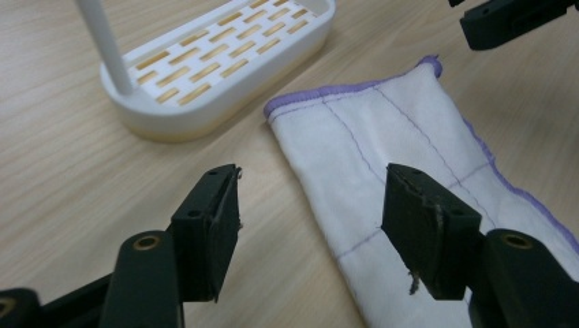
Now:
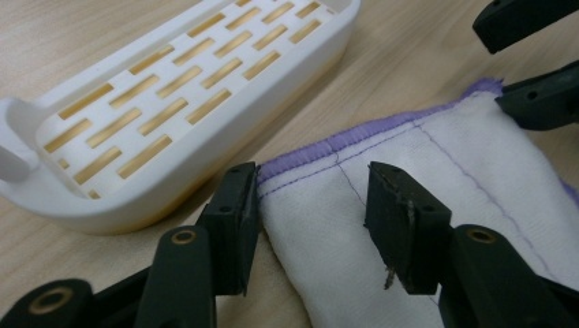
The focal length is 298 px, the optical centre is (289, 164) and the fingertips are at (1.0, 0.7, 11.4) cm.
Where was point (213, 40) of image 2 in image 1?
[235, 28]
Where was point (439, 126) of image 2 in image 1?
[391, 89]
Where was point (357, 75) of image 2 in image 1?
[333, 59]
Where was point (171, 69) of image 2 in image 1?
[208, 44]
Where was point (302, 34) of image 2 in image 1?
[295, 29]
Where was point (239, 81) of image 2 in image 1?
[253, 55]
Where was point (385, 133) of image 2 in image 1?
[354, 92]
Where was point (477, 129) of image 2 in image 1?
[418, 91]
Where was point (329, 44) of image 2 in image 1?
[314, 34]
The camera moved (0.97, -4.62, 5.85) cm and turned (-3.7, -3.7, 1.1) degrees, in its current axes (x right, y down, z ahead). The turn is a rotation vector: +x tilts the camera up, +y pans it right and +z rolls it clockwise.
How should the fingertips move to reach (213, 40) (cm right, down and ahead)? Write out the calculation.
In image 1: (235, 28)
Lens distortion: small
Corrected for the turn = (235, 28) rotated by (3.7, 3.7, -1.1) degrees = (250, 6)
Shift in x = 250 - 213 = 37 px
Pixels from centre = 250 - 289 = -39 px
Depth = (focal length * move right - pixels from centre * move ahead) / shift = (298 * 0.97 - (-39) * 5.85) / 37 = (289.06 - (-228.15)) / 37 = 517.21 / 37 = 14.0 cm
Right of the camera = (x - centre x) * depth / focal length = (213 - 289) * 14.0 / 298 = -3.6 cm
Down from the camera = (y - centre y) * depth / focal length = (40 - 164) * 14.0 / 298 = -5.8 cm
From the fingertips = (right, down, depth) - fingertips = (-3.6, -5.8, 14.0) - (1.0, 0.7, 11.4) = (-4.6, -6.5, 2.6) cm
Is that point where the fingertips would close? no
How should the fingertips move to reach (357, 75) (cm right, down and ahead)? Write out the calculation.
In image 1: (333, 59)
Lens distortion: small
Corrected for the turn = (333, 59) rotated by (3.7, 3.7, -1.1) degrees = (352, 34)
Shift in y = 34 - 75 = -41 px
Pixels from centre = 34 - 164 = -130 px
Depth = (focal length * move down - pixels from centre * move ahead) / shift = (298 * (-4.62) - (-130) * 5.85) / (-41) = (-1376.76 - (-760.5)) / (-41) = -616.26 / (-41) = 15.0 cm
Right of the camera = (x - centre x) * depth / focal length = (357 - 289) * 15.0 / 298 = 3.4 cm
Down from the camera = (y - centre y) * depth / focal length = (75 - 164) * 15.0 / 298 = -4.5 cm
From the fingertips = (right, down, depth) - fingertips = (3.4, -4.5, 15.0) - (1.0, 0.7, 11.4) = (2.4, -5.2, 3.6) cm
Is that point where the fingertips would close? no
